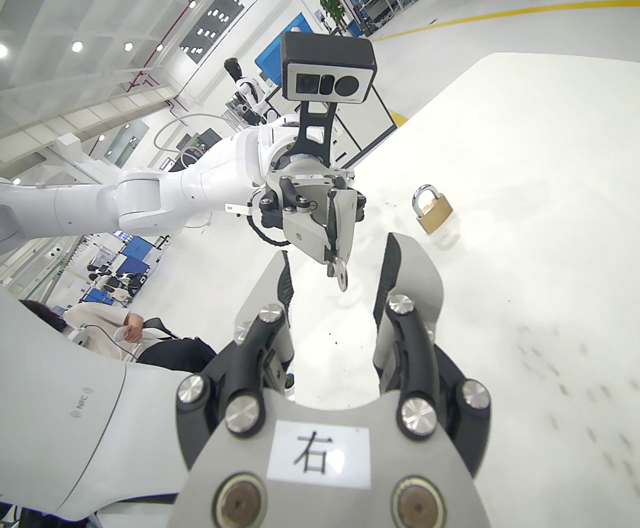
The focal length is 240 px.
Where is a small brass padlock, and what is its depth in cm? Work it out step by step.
Pixel: (433, 210)
Edge pixels: (416, 216), (445, 196)
Size in the image = sqrt((445 - 416)^2 + (216 - 196)^2) = 35 px
Physical size: about 4.2 cm
Distance from the camera = focal length * physical size / size in the image = 240 * 4.2 / 35 = 28.8 cm
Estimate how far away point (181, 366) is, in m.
1.05
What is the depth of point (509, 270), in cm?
21.9
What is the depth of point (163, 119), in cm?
550.8
